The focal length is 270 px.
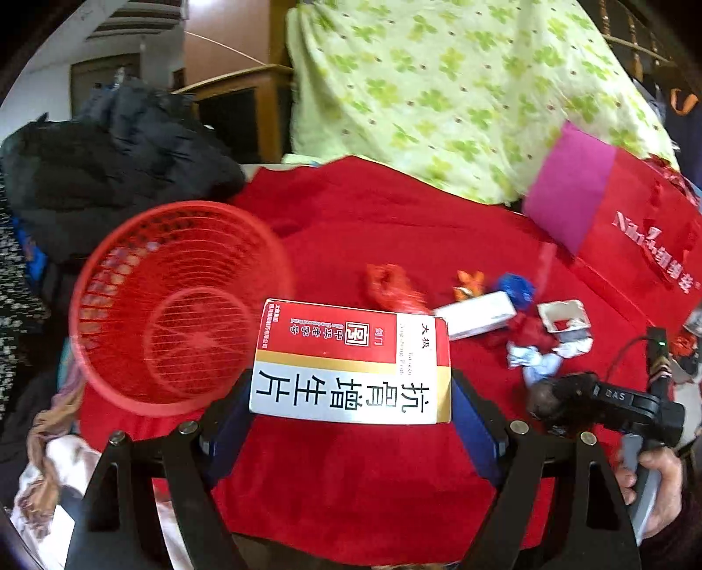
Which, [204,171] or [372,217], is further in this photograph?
[372,217]

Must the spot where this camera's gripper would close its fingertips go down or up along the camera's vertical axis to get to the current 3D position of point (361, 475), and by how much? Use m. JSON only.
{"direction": "down", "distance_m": 0.141}

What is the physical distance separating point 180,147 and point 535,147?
3.472 ft

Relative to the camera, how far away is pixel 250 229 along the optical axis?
0.907 ft

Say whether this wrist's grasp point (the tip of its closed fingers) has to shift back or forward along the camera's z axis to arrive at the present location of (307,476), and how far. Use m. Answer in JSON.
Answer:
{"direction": "forward", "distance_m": 0.099}

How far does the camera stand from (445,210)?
660 mm

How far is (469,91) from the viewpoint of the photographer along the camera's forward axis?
73.1 cm

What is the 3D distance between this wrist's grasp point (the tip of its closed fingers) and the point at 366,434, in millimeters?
172

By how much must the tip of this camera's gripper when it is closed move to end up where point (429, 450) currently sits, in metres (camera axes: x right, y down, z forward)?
(0.084, 0.125, 0.116)

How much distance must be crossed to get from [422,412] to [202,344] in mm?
316

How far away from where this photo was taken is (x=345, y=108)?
76.0 cm

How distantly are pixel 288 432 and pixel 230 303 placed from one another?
0.652 ft

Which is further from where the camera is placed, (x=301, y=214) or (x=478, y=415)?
(x=301, y=214)

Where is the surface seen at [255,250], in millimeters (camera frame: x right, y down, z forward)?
(-106, -56, 284)

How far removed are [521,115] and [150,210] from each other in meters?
1.112

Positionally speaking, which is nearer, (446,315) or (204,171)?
(446,315)

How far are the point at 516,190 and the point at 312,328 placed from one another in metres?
1.065

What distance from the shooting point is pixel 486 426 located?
0.070 metres

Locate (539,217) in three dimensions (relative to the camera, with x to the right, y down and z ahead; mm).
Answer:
(579, -254, 646)

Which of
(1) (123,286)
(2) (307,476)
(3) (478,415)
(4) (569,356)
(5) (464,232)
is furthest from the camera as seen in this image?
(5) (464,232)

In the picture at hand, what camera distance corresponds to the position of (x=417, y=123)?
82.8 cm

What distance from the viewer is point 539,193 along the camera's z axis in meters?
0.625

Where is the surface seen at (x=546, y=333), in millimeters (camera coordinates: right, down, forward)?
(249, 42, 275)

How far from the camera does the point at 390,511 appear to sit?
0.654ft

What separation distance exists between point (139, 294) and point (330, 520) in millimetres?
356

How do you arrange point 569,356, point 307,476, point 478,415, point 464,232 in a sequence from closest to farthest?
point 478,415 → point 307,476 → point 569,356 → point 464,232

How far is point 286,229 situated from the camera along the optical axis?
0.553 metres
